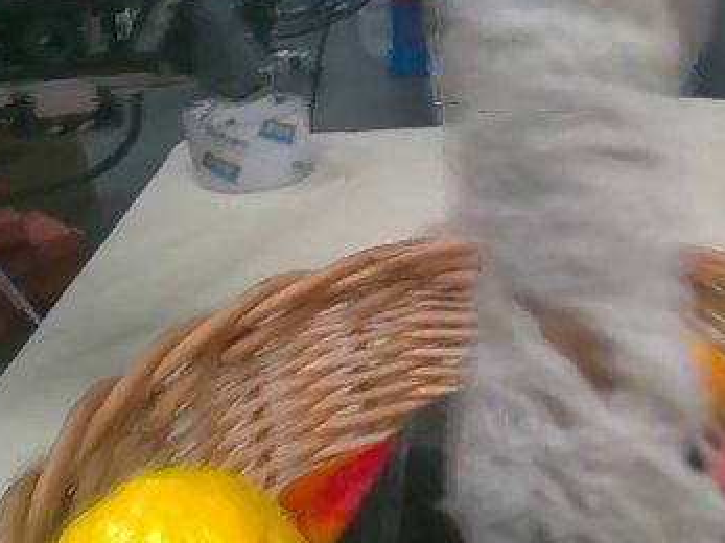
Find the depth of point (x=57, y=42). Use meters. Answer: 0.25
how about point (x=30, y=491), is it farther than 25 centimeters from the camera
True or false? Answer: False.
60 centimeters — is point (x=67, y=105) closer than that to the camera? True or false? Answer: True.
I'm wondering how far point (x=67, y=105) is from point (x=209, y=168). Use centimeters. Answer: 35
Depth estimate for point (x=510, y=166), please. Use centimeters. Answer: 6
